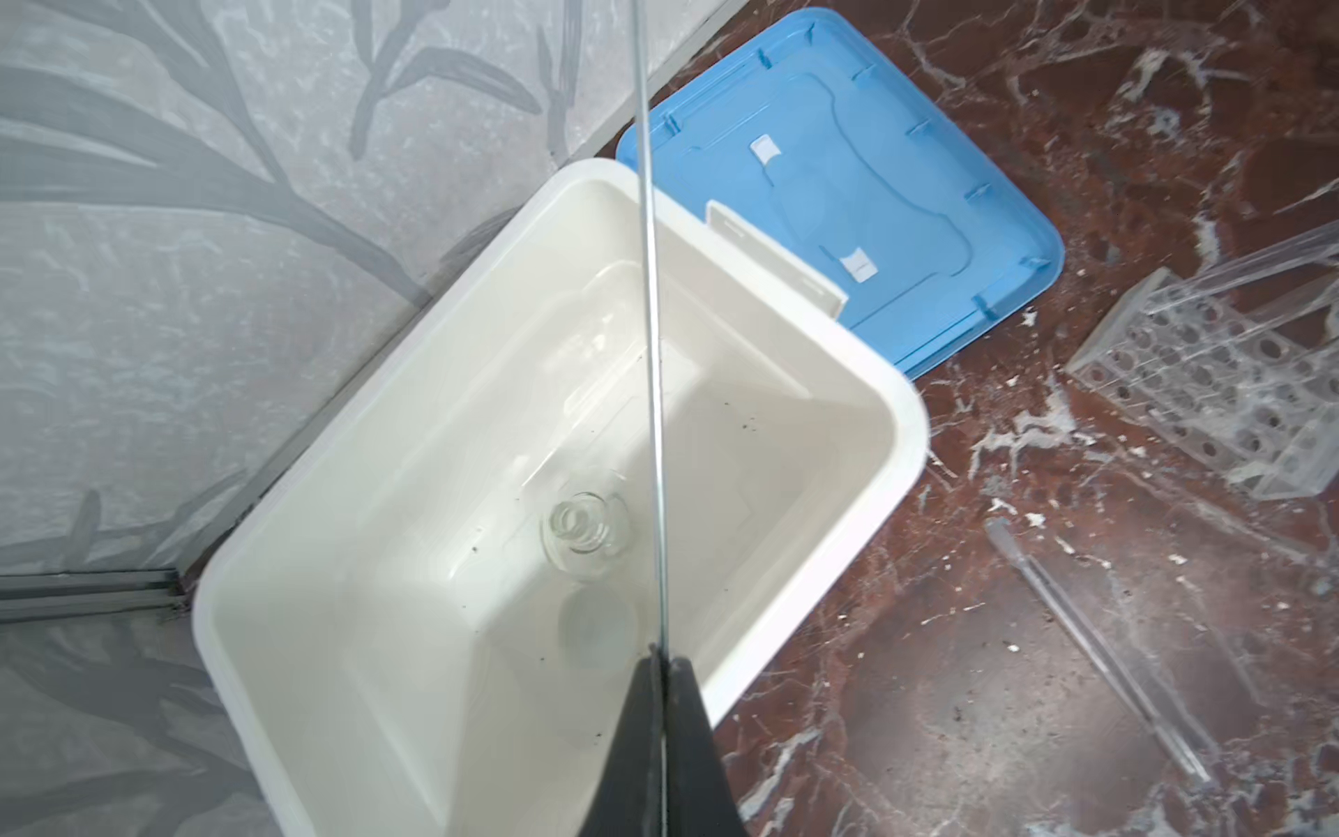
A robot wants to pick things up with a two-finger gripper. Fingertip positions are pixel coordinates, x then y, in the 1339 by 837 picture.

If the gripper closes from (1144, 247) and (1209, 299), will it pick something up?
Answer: No

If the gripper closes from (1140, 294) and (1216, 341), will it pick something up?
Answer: No

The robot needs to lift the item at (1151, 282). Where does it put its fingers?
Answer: [[1107, 282], [1174, 332]]

